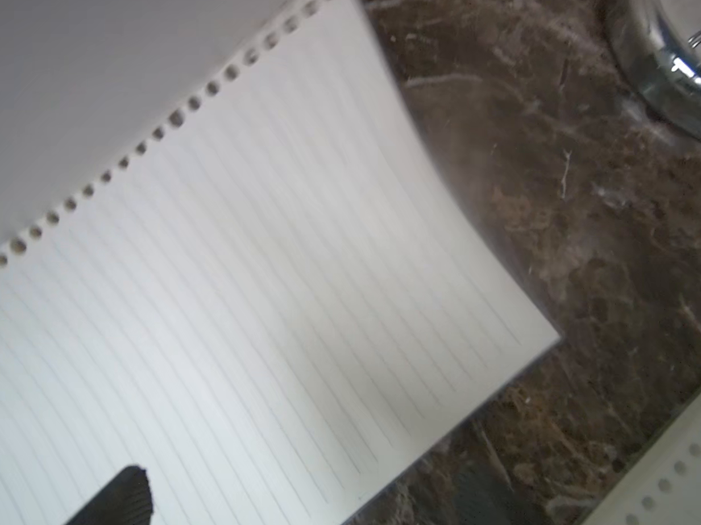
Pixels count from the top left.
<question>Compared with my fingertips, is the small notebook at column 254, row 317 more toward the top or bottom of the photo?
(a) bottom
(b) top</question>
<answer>b</answer>
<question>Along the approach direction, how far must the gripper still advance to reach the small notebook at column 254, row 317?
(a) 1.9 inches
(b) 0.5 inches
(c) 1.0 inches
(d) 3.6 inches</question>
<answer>d</answer>
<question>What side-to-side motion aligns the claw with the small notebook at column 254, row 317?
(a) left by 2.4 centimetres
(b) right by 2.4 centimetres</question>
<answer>a</answer>
